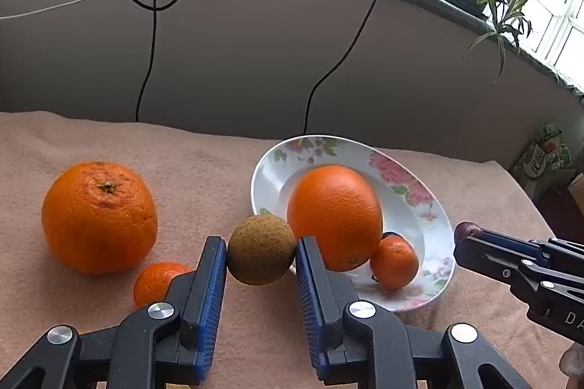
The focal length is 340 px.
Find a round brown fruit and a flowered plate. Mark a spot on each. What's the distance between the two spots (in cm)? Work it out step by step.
Round brown fruit: at (262, 250), depth ≈ 11.3 cm
Flowered plate: at (424, 211), depth ≈ 27.9 cm
Gap in the image plane ≈ 14.8 cm
Depth gap = 27.9 − 11.3 = 16.6 cm
Straight-line distance = √(gap in the image plane² + depth gap²) = √(14.8² + 16.6²) = 22.2 cm
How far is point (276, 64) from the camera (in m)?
0.43
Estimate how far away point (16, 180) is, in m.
0.21
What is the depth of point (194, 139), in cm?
31.2
